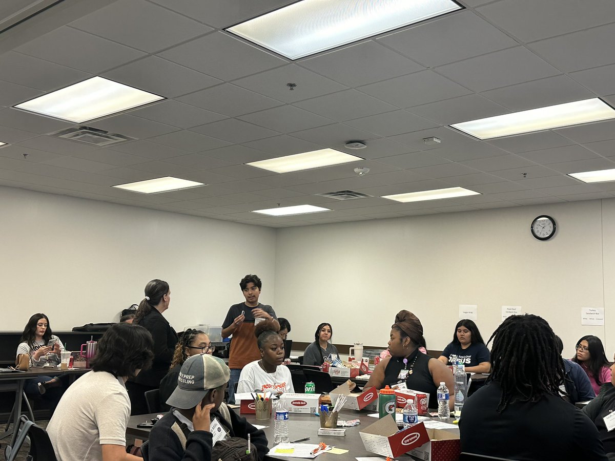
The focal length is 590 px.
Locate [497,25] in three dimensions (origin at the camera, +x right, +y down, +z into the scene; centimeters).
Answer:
(107, -116, 332)

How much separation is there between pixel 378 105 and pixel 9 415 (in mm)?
5516

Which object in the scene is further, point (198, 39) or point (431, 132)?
point (431, 132)

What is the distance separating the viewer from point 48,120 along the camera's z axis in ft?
17.1

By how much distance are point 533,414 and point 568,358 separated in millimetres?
6531

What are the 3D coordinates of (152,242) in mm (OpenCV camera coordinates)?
(-2584, 201, 9805)

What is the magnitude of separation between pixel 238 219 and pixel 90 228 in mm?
2600

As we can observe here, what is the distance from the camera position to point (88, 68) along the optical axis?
4066 mm

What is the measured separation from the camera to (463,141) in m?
5.53

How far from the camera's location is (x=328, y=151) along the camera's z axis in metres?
6.20

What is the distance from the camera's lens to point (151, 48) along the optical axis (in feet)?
12.2

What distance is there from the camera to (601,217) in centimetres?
801

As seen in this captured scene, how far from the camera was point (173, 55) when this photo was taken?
12.5 ft

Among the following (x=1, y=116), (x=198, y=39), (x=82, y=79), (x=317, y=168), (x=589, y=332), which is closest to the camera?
(x=198, y=39)

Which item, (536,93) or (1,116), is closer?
(536,93)

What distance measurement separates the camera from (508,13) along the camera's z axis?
3178 millimetres

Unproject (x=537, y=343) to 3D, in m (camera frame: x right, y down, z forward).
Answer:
(0.90, 0.44, 2.30)

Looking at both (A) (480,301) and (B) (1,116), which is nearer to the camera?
(B) (1,116)

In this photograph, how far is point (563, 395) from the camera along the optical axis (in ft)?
8.19

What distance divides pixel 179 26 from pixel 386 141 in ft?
8.72

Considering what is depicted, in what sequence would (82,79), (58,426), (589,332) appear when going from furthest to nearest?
(589,332) > (82,79) > (58,426)

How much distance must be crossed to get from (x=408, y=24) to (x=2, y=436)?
5.75m

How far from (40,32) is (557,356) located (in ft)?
10.3
